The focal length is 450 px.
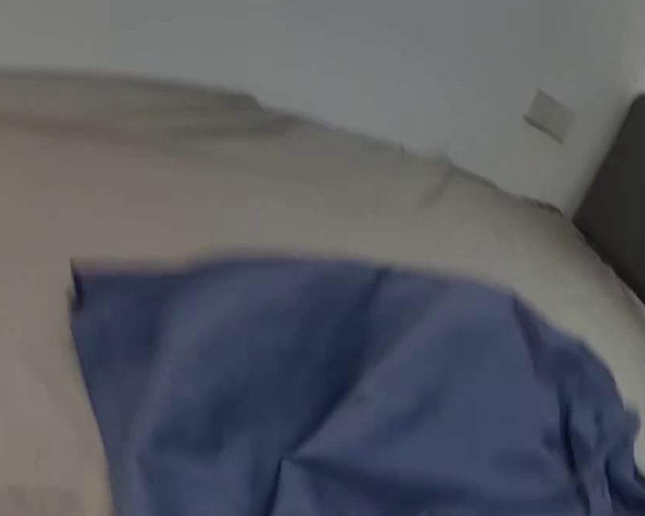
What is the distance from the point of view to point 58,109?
0.625 meters

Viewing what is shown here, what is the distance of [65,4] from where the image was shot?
2.514 ft

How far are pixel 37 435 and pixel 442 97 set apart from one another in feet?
3.709

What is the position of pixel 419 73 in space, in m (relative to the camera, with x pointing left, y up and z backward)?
(-0.253, 0.443, -1.050)

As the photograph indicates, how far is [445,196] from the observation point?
2.937 feet

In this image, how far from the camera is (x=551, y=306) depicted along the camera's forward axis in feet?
2.160

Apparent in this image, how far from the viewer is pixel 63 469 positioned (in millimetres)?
179

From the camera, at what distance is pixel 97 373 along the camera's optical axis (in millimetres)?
231

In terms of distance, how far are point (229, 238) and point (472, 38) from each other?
92.3cm

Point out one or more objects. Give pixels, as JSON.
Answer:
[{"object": "shirt", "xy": [316, 409]}]

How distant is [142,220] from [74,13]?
0.702m

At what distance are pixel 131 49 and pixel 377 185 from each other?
23.27 inches

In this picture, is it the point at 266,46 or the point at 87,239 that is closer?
the point at 87,239

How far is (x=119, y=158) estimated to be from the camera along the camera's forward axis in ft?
1.711

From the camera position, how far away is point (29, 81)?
73.4cm

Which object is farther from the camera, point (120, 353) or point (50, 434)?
point (120, 353)

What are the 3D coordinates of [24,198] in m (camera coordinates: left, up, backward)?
(0.288, 0.074, -0.380)

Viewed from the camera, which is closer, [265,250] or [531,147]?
[265,250]
